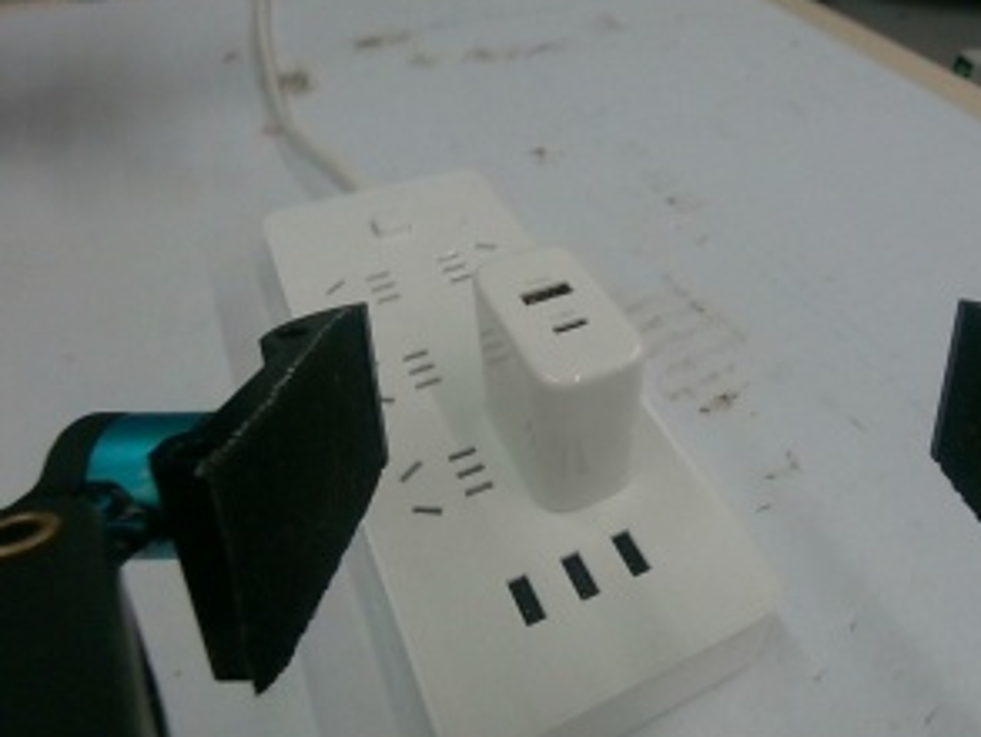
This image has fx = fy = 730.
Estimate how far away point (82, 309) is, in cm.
27.3
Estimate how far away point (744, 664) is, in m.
0.188
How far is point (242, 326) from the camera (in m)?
0.270
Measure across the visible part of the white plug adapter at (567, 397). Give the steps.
Real span ≈ 6.4 cm
Endpoints: (550, 251), (580, 507)
Apparent span = √((580 - 550)² + (507 - 251)²) = 258 px
